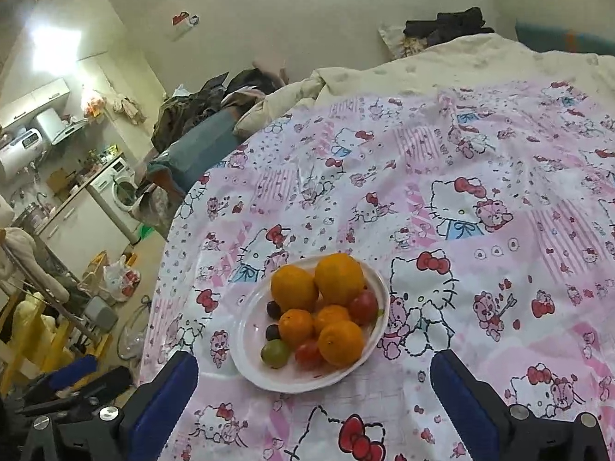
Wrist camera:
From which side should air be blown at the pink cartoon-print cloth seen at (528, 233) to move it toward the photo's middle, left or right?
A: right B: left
A
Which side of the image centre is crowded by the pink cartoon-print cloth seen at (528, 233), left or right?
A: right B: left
A
